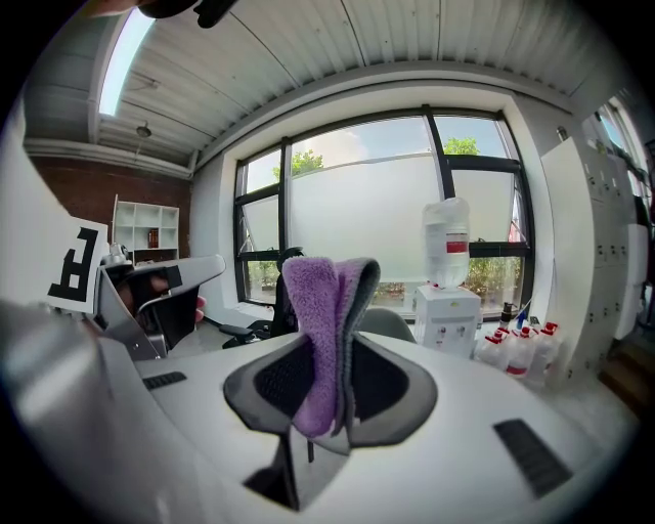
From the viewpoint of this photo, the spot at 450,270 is 25.0 inches away.
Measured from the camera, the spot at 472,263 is 42.7 inches away.
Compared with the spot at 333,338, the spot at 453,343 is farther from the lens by 19.7 inches.
